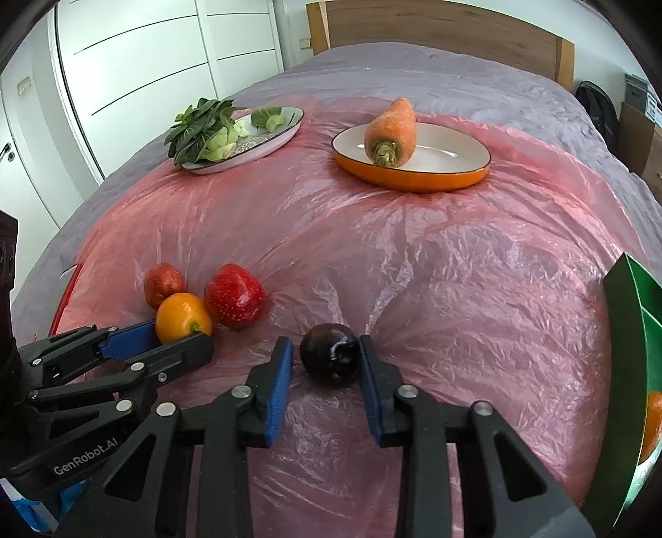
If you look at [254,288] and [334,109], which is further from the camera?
[334,109]

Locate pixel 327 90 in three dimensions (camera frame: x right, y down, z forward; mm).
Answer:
(10, -416, 457)

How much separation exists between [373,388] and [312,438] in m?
0.036

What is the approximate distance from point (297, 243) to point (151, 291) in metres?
0.106

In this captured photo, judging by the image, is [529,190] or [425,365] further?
[529,190]

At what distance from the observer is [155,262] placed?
0.563 ft

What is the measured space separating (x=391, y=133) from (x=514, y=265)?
0.148 m

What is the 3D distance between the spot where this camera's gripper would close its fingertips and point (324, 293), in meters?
0.029

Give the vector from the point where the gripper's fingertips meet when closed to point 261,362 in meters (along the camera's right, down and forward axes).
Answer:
(-0.030, 0.004, -0.015)

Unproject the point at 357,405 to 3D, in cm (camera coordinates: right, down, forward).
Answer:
(1.4, 5.3, 9.6)

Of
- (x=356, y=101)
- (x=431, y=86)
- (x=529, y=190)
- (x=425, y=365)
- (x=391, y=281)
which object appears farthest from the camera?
(x=431, y=86)

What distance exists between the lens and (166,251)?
0.584 feet

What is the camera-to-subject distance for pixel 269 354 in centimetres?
11.7

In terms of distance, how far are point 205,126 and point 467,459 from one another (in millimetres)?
372

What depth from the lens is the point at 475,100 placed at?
407mm

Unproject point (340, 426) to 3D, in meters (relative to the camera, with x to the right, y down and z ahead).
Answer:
(0.007, 0.060, 0.090)

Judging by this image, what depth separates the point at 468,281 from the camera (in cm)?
12.0

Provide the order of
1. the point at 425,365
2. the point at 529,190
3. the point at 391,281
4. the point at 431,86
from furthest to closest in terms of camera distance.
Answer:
the point at 431,86 → the point at 529,190 → the point at 391,281 → the point at 425,365

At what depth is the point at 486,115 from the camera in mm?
338

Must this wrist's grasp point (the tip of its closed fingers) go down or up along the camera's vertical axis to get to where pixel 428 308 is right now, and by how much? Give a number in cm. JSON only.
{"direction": "up", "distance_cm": 2.2}

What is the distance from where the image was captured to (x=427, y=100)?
375 millimetres

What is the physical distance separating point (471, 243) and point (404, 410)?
108mm

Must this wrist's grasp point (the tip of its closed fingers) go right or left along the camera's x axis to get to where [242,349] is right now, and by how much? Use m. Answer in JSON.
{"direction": "left", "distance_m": 0.042}

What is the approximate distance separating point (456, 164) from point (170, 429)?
10.91 inches

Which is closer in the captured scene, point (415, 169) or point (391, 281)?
point (391, 281)

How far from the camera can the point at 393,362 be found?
103mm

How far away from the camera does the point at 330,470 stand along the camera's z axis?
0.079 m
